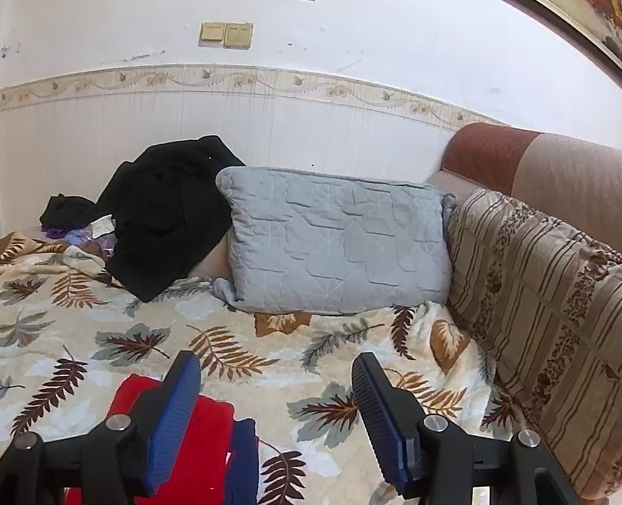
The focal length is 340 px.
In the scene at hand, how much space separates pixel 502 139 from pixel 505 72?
49.7 cm

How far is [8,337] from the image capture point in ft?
1.437

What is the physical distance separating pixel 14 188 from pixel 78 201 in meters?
0.395

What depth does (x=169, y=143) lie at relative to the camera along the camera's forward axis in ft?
3.043

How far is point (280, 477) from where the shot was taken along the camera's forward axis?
36.2 cm

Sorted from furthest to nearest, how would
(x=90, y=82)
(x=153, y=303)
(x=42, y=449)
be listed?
1. (x=90, y=82)
2. (x=153, y=303)
3. (x=42, y=449)

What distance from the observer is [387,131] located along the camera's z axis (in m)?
1.088

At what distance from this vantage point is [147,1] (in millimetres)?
809

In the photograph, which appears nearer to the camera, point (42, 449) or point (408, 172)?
point (42, 449)

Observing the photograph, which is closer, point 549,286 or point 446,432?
point 446,432

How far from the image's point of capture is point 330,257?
761 millimetres

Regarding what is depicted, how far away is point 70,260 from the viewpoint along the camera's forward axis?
0.684 m

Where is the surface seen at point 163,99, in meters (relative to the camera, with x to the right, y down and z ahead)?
(-0.475, -0.518, 0.955)

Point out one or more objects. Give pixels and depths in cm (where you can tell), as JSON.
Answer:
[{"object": "striped sofa backrest", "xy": [566, 320]}, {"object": "red garment", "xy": [186, 494], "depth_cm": 25.9}]

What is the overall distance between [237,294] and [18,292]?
55.2 centimetres

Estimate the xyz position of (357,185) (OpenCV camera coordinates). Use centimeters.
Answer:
(11.9, -17.0, 84.1)

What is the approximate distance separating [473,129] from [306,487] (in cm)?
112.7

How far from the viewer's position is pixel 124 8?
0.800 m
